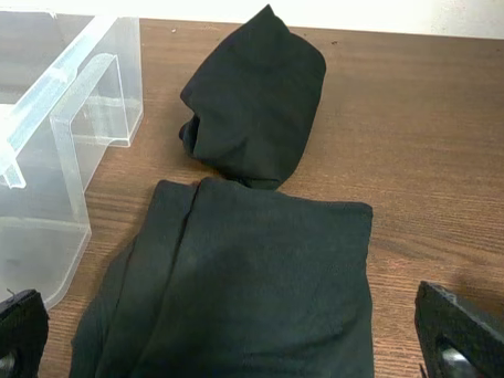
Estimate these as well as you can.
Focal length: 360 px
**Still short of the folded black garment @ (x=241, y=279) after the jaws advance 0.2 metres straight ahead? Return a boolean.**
false

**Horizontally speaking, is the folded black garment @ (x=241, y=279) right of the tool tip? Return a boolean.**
true

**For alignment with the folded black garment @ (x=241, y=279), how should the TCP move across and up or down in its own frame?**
0.016 metres to the right / 0.082 metres down

